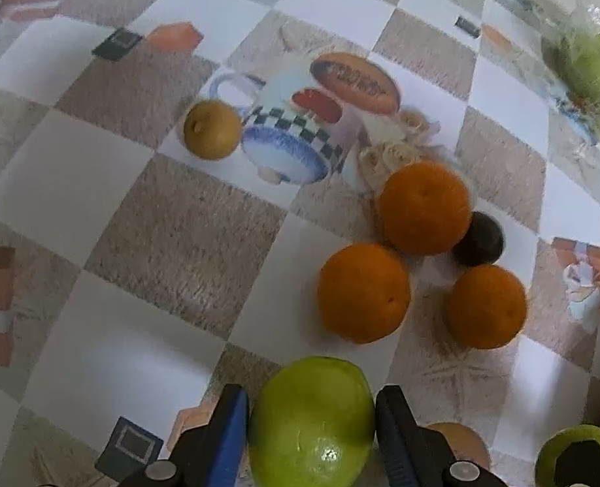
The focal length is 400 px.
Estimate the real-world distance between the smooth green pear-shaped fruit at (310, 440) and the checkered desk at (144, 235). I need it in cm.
about 10.4 centimetres

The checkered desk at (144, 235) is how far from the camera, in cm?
about 15.6 centimetres

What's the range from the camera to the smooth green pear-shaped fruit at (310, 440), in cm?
about 10.2 centimetres

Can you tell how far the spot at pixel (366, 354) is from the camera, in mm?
about 160 millimetres

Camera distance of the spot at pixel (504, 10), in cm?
about 29.7 centimetres

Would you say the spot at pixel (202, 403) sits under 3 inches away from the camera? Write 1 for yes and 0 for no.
0

